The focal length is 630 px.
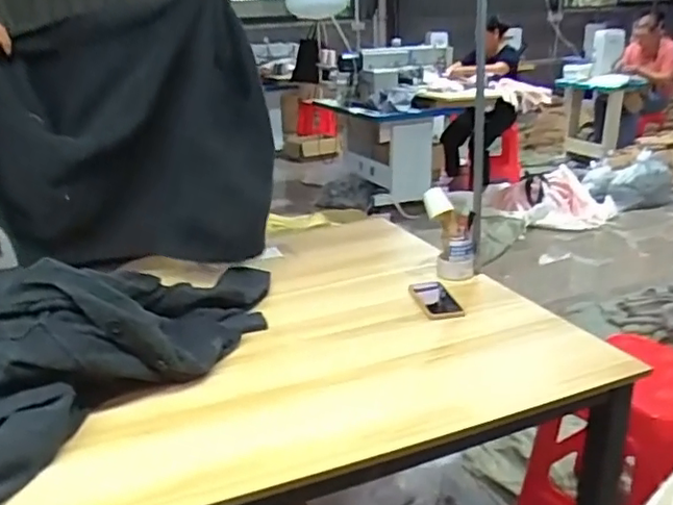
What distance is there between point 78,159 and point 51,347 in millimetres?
580

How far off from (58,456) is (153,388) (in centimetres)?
19.0

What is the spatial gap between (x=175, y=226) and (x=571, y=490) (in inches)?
54.77

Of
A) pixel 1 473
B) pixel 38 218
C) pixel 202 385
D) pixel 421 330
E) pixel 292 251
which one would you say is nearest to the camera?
pixel 1 473

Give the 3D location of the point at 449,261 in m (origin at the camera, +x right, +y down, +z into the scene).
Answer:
(0.265, 0.022, 1.481)

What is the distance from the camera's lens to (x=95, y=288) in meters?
1.006

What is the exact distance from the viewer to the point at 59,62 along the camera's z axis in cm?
133.9

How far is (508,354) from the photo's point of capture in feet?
3.784

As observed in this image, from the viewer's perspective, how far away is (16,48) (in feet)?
4.273

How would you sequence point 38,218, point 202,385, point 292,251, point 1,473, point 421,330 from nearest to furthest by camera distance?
point 1,473 → point 202,385 → point 421,330 → point 38,218 → point 292,251

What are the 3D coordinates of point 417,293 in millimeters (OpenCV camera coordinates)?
(182, 92, 1423)

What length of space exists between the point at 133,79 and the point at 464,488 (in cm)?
144.7

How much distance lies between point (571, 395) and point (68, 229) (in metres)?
1.122

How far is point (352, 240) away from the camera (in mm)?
1774

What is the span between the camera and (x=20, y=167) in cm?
135.5

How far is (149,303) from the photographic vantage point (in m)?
1.200

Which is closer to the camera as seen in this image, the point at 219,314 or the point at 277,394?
the point at 277,394

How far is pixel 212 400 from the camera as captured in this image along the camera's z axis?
1071 millimetres

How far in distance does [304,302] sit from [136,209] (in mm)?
446

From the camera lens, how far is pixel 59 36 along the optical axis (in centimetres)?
132.6

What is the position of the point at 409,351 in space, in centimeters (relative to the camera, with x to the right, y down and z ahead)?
(14.0, 18.9, 119.7)

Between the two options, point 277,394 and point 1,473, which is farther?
point 277,394

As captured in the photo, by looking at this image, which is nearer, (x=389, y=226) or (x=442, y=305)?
(x=442, y=305)
